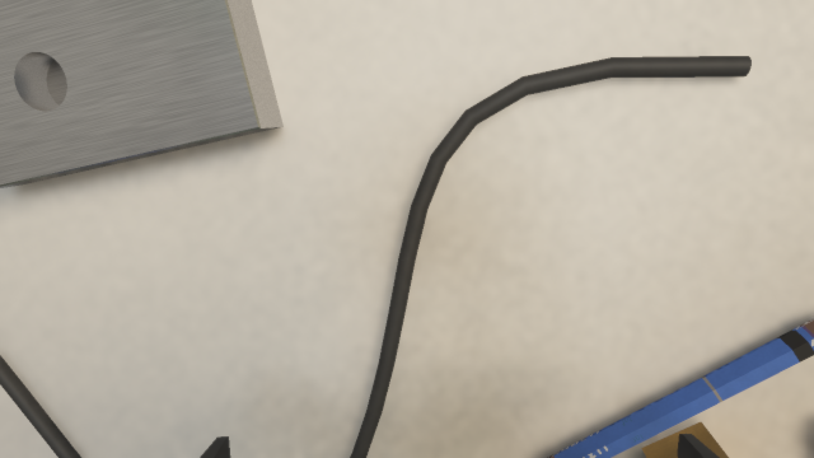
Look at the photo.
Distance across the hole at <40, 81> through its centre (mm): 16mm
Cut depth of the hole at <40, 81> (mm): 11mm
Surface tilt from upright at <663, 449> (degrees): 0°
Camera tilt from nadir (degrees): 14°
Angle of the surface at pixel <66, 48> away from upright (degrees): 90°
